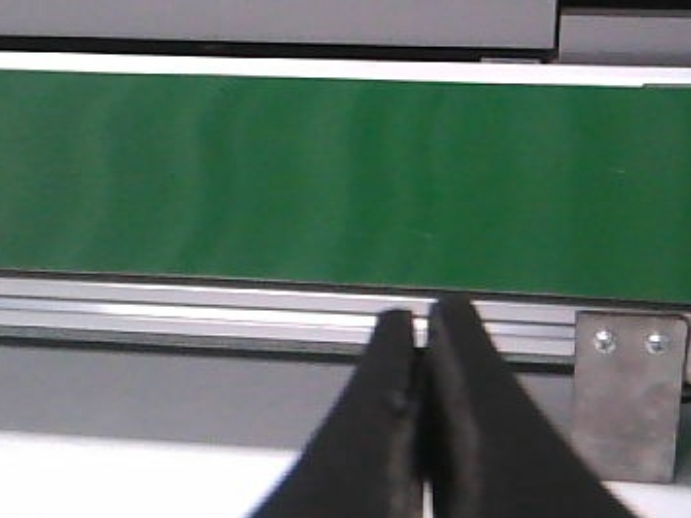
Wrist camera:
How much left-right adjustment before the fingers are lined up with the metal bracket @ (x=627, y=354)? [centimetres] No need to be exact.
6 cm to the right
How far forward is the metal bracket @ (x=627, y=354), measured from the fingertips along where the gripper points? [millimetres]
Around 145 mm
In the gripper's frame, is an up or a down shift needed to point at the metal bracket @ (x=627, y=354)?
Down
